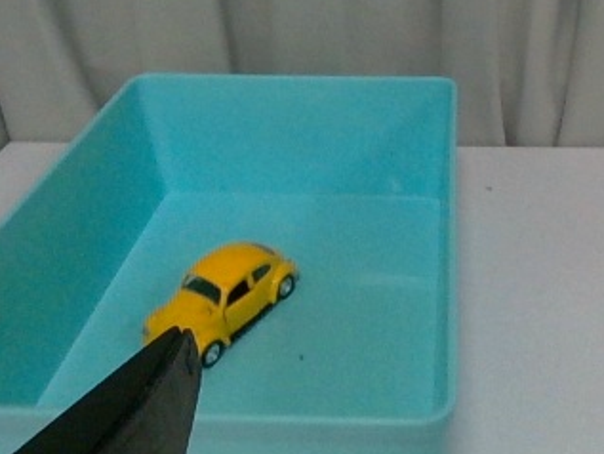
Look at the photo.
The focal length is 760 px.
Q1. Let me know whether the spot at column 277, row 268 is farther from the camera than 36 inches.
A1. no

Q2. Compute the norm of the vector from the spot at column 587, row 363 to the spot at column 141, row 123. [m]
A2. About 0.353 meters.

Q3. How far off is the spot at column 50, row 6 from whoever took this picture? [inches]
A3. 24.2 inches.

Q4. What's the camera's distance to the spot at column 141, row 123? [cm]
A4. It's 57.5 centimeters away.

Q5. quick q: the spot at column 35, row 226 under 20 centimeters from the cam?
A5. no

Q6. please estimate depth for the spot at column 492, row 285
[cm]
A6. 50.6 centimeters or so.

